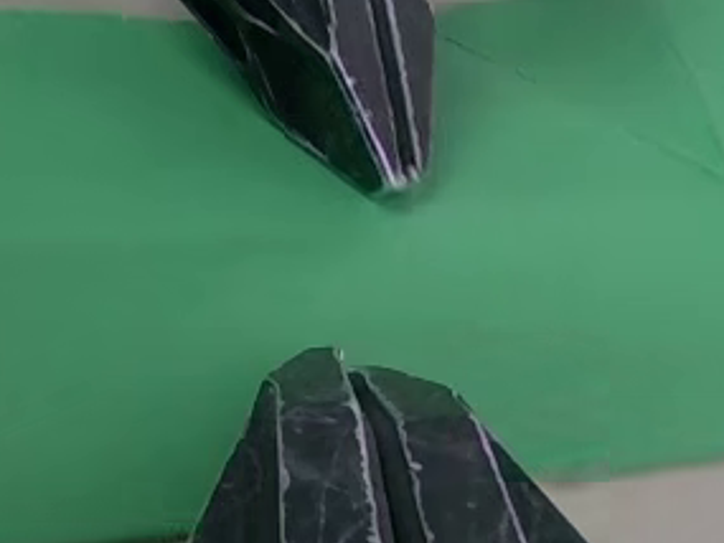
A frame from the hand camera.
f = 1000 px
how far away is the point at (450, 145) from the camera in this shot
~13.5 cm.

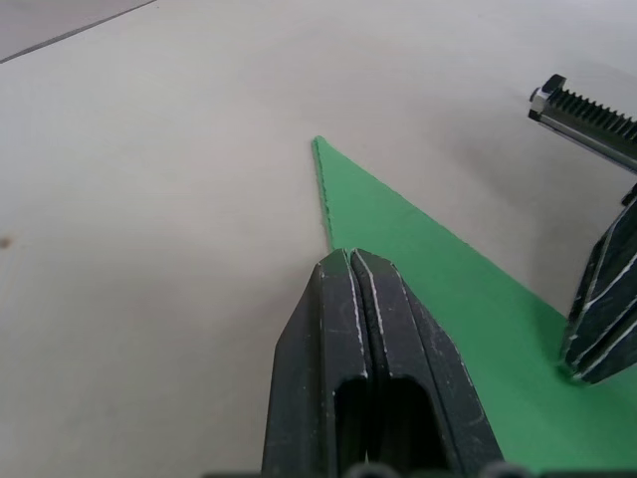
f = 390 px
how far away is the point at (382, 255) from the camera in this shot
~11.2 cm.

